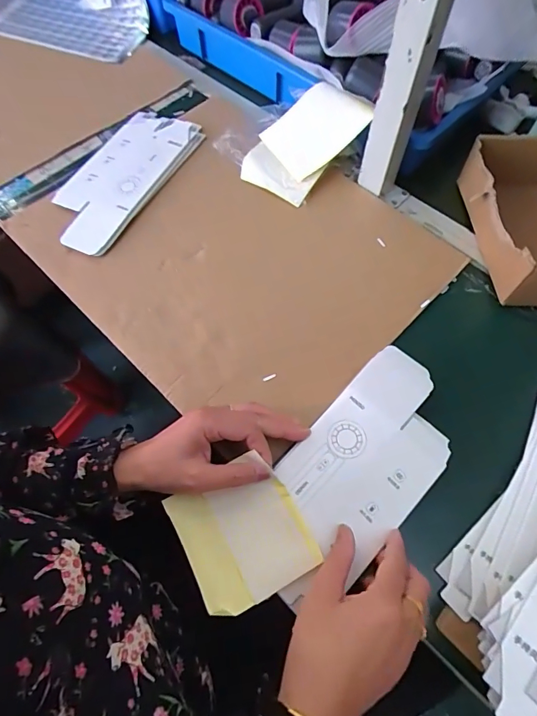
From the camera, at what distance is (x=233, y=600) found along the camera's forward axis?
34.8 centimetres

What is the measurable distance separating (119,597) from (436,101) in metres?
0.657

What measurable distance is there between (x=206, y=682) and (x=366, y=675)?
180 mm

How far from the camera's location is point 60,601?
24.2cm

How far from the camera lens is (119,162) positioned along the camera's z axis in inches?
24.58

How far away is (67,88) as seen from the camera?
2.630 ft

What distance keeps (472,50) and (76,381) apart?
1.074 meters

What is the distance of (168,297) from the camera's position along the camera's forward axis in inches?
20.47

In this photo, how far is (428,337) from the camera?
503 mm

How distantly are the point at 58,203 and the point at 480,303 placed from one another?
23.55 inches

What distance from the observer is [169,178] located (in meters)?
0.629

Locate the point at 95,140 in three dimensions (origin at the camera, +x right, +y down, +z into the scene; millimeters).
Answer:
(-277, -348, 660)

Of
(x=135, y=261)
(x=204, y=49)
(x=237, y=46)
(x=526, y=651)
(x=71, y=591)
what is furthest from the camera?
(x=204, y=49)

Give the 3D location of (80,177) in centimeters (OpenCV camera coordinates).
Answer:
(-27.9, -26.8, 61.1)

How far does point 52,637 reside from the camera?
0.723 ft

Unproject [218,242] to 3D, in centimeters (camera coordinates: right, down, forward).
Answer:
(-6.8, -15.6, 55.8)

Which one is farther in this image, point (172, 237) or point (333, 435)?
point (172, 237)

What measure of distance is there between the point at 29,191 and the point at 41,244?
0.127 meters

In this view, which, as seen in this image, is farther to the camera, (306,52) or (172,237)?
(306,52)

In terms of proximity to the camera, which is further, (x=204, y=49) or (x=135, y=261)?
(x=204, y=49)

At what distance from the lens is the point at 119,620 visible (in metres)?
0.270

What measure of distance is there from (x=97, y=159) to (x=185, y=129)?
14.7 centimetres

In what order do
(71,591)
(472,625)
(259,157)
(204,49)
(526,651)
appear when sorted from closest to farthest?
1. (71,591)
2. (526,651)
3. (472,625)
4. (259,157)
5. (204,49)
